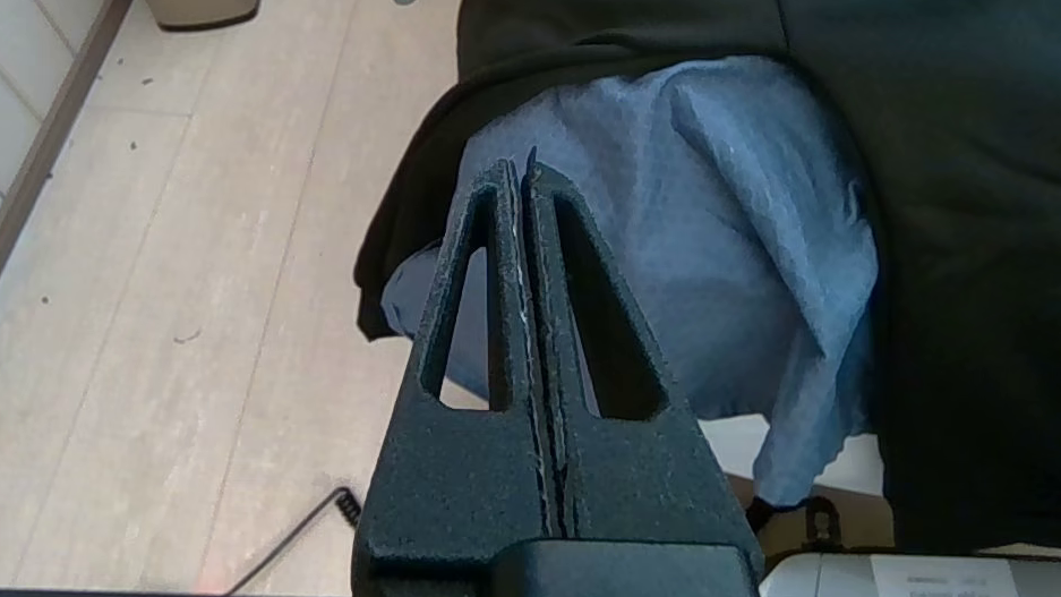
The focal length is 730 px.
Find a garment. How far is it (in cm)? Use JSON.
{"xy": [695, 148], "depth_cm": 33.4}
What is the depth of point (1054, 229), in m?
0.302
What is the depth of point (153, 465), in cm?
84.7
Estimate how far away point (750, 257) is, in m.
0.321
